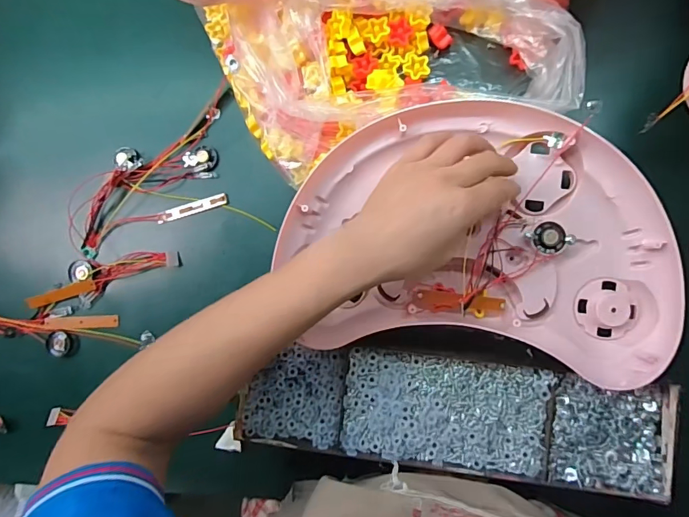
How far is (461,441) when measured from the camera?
0.392 m

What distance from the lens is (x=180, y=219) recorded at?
1.545 ft

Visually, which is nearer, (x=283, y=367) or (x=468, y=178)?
(x=468, y=178)

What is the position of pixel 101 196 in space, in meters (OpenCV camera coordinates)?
(-0.262, -0.067, 0.474)

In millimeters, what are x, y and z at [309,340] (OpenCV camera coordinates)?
(-31, 74, 389)

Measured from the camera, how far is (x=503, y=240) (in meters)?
0.389

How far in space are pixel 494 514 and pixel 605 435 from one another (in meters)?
0.152

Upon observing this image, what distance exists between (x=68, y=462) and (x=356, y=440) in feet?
0.728

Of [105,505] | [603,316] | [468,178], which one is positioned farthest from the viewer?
[603,316]

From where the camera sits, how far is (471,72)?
439 mm

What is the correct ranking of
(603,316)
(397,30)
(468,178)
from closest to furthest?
(468,178)
(603,316)
(397,30)

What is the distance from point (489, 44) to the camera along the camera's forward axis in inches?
17.20

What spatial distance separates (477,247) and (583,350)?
0.130m

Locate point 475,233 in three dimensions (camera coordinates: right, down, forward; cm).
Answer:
(11.8, -2.2, 38.7)

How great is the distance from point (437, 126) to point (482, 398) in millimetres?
251

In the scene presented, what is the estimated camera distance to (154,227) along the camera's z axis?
47.3cm

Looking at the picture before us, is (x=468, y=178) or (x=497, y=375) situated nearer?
(x=468, y=178)

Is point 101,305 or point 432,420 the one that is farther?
point 101,305

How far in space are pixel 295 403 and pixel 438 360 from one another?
145 millimetres

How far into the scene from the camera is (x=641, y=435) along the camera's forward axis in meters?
0.379

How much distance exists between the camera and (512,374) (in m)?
0.386

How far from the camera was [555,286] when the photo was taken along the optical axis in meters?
0.384
